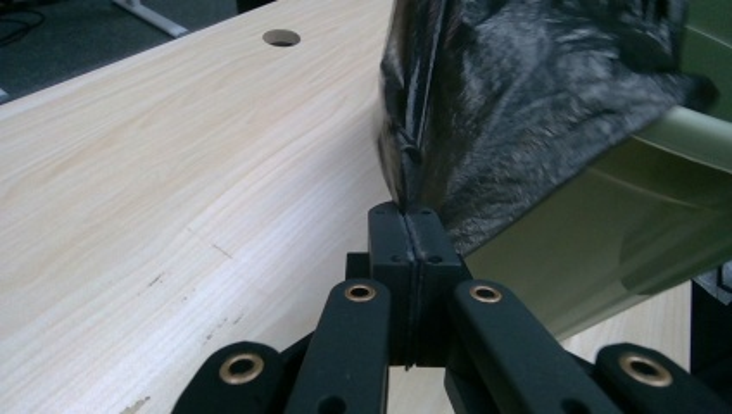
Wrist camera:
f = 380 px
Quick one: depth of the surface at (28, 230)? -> I'd say 10.5 in.
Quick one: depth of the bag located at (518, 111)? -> I'd say 4.4 in.
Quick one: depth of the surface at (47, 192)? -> I'd say 11.4 in.
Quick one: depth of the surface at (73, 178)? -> I'd say 11.9 in.
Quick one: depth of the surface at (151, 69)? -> I'd say 16.2 in.
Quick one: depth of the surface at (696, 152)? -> I'd say 3.6 in.
